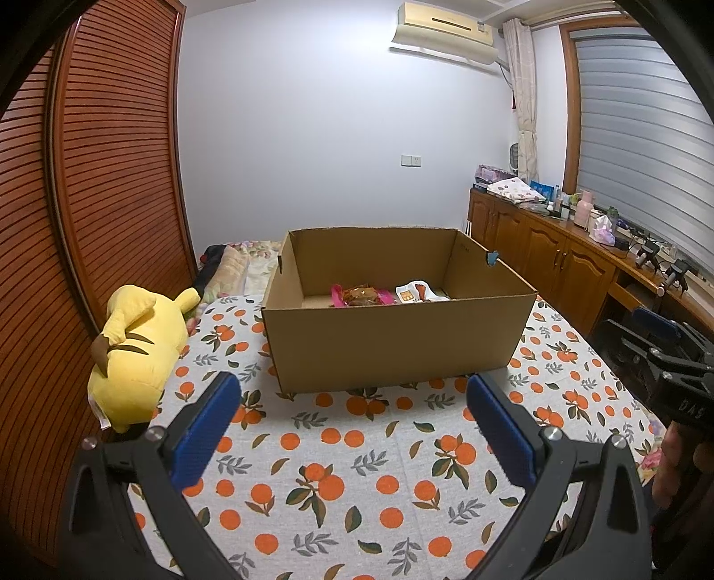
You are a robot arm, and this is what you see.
[request] Can you see whether point <403, 211> or point <267, 102> is farther from the camera?
[reply] Point <403, 211>
[request] Point <257, 91> closer than 0.8 m to the lens?
[reply] No
[request] What's the camera's distance to point <368, 122>? A rough figure will do.
[reply] 1.8 m
[request] Is point <403, 414> farther from the camera than point <192, 250>?
[reply] No
[request] what is distance of point <543, 354> to the camera
A rough figure will do.
[reply] 0.4 m
